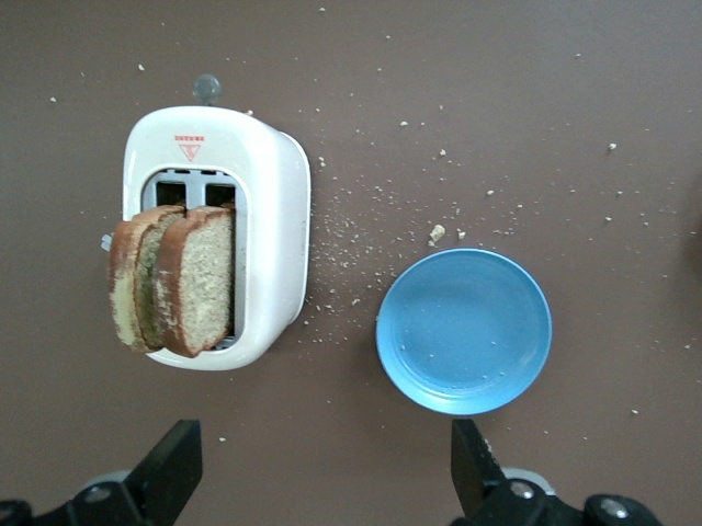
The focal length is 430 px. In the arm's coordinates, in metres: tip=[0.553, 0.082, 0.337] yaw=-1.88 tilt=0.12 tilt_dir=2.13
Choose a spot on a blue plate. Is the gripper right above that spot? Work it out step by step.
Blue plate: pixel (464, 328)
Where the gripper would land: (368, 267)
Gap right in the picture ≈ 0.113 m
Gap up in the picture ≈ -0.073 m
Picture right, in the arm's axes = (cos(yaw), sin(yaw)) = (cos(-1.88), sin(-1.88)) = (-0.304, -0.953)
Picture up, in the arm's axes = (-sin(yaw), cos(yaw)) = (0.953, -0.304)
Move = gap right × picture right + gap up × picture up = 0.113 × (-0.304, -0.953) + (-0.073) × (0.953, -0.304) = (-0.104, -0.085) m
Goal = tip + move = (0.553, 0.082) + (-0.104, -0.085) = (0.449, -0.003) m
Length of the move = √((-0.104)² + (-0.085)²) = 0.134 m
Lined up (within 0.02 m)? 0.134 ≥ 0.02, so no
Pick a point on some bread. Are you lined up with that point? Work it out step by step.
Bread: pixel (137, 236)
Where the gripper would land: (368, 267)
Gap right in the picture ≈ -0.143 m
Gap up in the picture ≈ 0.063 m
Picture right, in the arm's axes = (cos(yaw), sin(yaw)) = (cos(-1.88), sin(-1.88)) = (-0.304, -0.953)
Picture up, in the arm's axes = (-sin(yaw), cos(yaw)) = (0.953, -0.304)
Move = gap right × picture right + gap up × picture up = -0.143 × (-0.304, -0.953) + 0.063 × (0.953, -0.304) = (0.104, 0.117) m
Goal = tip + move = (0.553, 0.082) + (0.104, 0.117) = (0.657, 0.199) m
Length of the move = √(0.104² + 0.117²) = 0.157 m
Lined up (within 0.02 m)? 0.157 ≥ 0.02, so no
